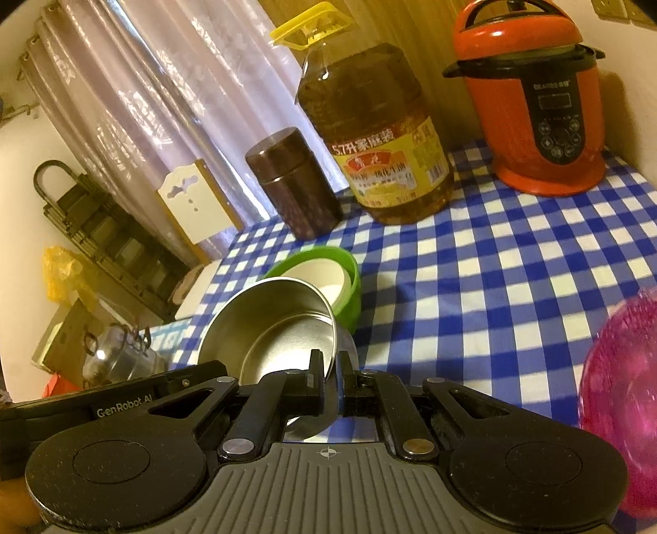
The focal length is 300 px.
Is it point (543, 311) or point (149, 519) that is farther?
point (543, 311)

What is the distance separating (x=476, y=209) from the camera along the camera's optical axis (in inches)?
16.08

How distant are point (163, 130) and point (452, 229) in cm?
165.8

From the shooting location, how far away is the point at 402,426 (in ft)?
0.21

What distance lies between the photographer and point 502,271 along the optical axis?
1.041 ft

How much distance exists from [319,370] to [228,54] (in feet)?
5.08

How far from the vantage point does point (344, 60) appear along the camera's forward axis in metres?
0.31

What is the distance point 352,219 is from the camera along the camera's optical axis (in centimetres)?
56.0

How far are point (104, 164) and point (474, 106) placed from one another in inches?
87.01

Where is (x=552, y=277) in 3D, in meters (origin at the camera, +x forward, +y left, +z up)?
(0.275, -0.249, 0.008)

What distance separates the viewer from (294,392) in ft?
0.32

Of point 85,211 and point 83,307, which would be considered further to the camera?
point 85,211

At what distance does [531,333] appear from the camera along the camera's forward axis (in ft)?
0.82

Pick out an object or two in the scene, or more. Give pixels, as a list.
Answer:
- pink bowl (620,403)

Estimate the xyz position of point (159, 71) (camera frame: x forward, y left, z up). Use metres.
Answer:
(1.117, 0.865, 1.097)

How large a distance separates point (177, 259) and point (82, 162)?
112.2 centimetres

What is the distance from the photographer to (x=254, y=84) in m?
1.21

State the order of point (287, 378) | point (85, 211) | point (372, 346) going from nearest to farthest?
1. point (287, 378)
2. point (372, 346)
3. point (85, 211)
